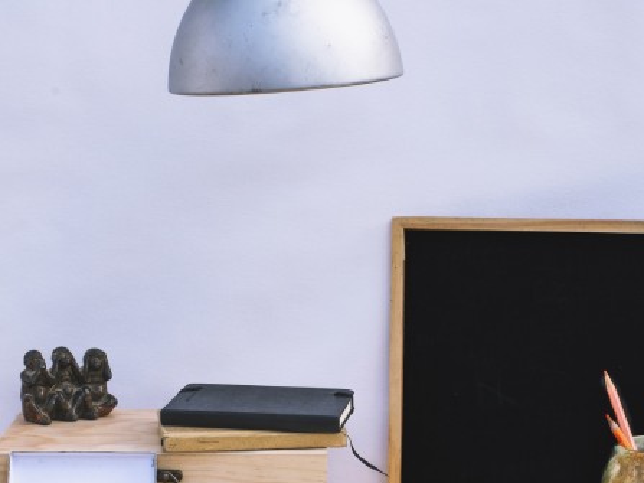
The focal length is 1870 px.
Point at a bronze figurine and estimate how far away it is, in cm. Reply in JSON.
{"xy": [65, 387], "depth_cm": 190.1}
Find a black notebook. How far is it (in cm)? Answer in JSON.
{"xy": [260, 408], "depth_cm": 182.6}
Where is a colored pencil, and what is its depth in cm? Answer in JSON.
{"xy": [618, 410], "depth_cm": 188.0}
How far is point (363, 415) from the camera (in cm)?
201.7
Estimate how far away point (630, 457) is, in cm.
185.9
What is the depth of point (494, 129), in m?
1.97
